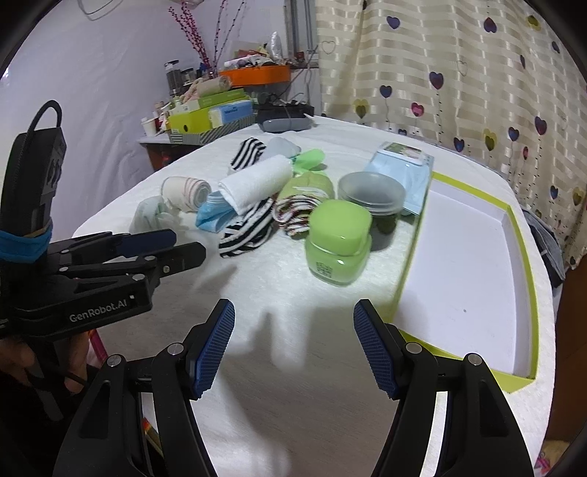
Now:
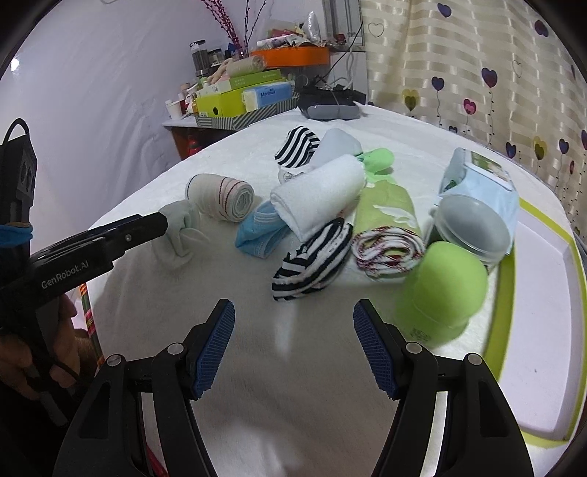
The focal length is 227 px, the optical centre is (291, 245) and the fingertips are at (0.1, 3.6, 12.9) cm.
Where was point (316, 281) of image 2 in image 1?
[248, 240]
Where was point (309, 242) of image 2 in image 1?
[244, 214]
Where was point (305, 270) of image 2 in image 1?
[239, 231]
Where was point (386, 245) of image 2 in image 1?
[295, 209]
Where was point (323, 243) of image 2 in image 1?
[253, 213]
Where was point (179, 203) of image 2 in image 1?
[155, 198]
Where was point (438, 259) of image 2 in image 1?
[323, 208]
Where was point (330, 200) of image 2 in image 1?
[261, 185]
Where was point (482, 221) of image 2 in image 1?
[380, 187]
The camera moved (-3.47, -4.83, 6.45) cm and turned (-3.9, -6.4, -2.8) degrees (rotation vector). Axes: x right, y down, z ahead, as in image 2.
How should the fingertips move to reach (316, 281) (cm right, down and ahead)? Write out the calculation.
Match in image 1: (248, 240)
Lens distortion: small
With the camera's turn undone = (248, 240) rotated by (3.9, 6.4, 2.8) degrees = (274, 223)
Disparity in y = 223 - 281 = -58 px
Pixels from centre = 223 - 245 = -22 px
Depth = (focal length × move down - pixels from centre × move ahead) / disparity = (227 × (-4.83) - (-22) × 6.45) / (-58) = (-1096.41 - (-141.9)) / (-58) = -954.51 / (-58) = 16.5 cm
Right of the camera = (x - centre x) × depth / focal length = (316 - 291) × 16.5 / 227 = 1.8 cm
Down from the camera = (y - centre y) × depth / focal length = (281 - 245) × 16.5 / 227 = 2.6 cm
Offset = (right, down, depth) - fingertips = (1.8, 2.6, 16.5) - (0.1, 3.6, 12.9) = (1.7, -1.0, 3.6) cm
Would the fingertips close on that exact spot? no
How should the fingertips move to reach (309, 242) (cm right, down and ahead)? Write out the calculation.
Match in image 1: (244, 214)
Lens distortion: small
With the camera's turn undone = (244, 214) rotated by (3.9, 6.4, 2.8) degrees = (271, 197)
Disparity in y = 197 - 242 = -45 px
Pixels from centre = 197 - 245 = -48 px
Depth = (focal length × move down - pixels from centre × move ahead) / disparity = (227 × (-4.83) - (-48) × 6.45) / (-45) = (-1096.41 - (-309.6)) / (-45) = -786.81 / (-45) = 17.5 cm
Right of the camera = (x - centre x) × depth / focal length = (309 - 291) × 17.5 / 227 = 1.4 cm
Down from the camera = (y - centre y) × depth / focal length = (242 - 245) × 17.5 / 227 = -0.2 cm
Offset = (right, down, depth) - fingertips = (1.4, -0.2, 17.5) - (0.1, 3.6, 12.9) = (1.3, -3.8, 4.6) cm
Would the fingertips close on that exact spot? no
